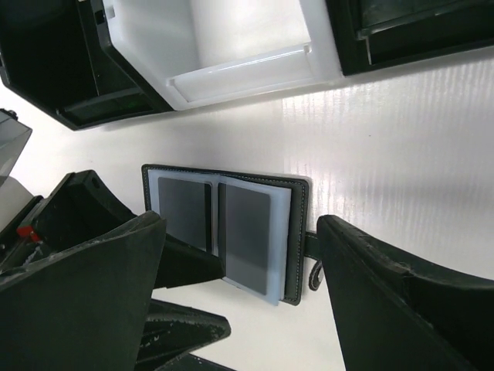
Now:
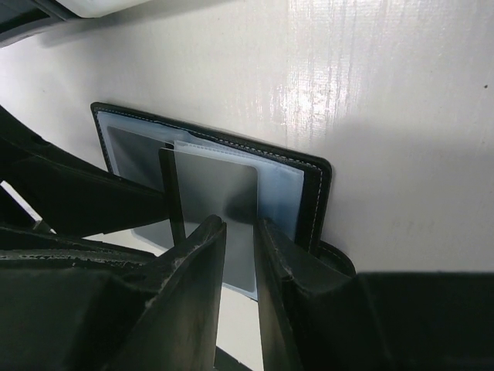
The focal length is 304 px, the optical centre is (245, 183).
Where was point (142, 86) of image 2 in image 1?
[187, 150]
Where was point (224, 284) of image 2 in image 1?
[238, 287]
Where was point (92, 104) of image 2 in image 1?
[143, 165]
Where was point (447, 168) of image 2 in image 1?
[362, 173]
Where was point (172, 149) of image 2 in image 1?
[209, 185]
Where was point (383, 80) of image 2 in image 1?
[328, 136]
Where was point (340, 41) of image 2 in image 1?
[308, 120]
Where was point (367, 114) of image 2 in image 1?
[323, 152]
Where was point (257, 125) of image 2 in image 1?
[265, 165]
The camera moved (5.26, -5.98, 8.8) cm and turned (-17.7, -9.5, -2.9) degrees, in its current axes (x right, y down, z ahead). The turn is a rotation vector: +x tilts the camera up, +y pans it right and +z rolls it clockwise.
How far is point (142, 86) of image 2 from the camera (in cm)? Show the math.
In image 1: (187, 150)
Lens distortion: small
Without the rotation = (187, 150) rotated by (17.7, 9.5, 2.9) degrees = (240, 48)
Disparity in x = 240 − 142 = 98 px
Pixels from centre = 240 − 245 = -5 px
Depth = (focal length × move right − pixels from centre × move ahead) / disparity = (304 × 5.26 − (-5) × 8.8) / 98 = (1599.04 − (-44)) / 98 = 1643.04 / 98 = 16.8 cm
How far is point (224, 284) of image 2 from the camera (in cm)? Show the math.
In image 1: (238, 287)
Lens distortion: small
Without the rotation = (238, 287) rotated by (17.7, 9.5, 2.9) degrees = (285, 190)
Disparity in y = 190 − 284 = -94 px
Pixels from centre = 190 − 183 = 7 px
Depth = (focal length × move down − pixels from centre × move ahead) / disparity = (304 × (-5.98) − 7 × 8.8) / (-94) = (-1817.92 − 61.6) / (-94) = -1879.52 / (-94) = 20.0 cm
